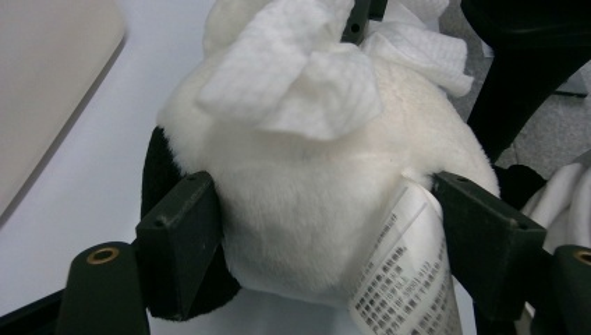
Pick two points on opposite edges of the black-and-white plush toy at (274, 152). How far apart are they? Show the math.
Actual size ≈ 11.1 cm
Edge pixels: (146, 161), (476, 139)
Size in pixels = √((476 − 146)² + (161 − 139)²) = 331 px
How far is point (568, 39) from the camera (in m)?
0.269
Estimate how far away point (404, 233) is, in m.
0.074
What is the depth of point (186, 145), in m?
0.099
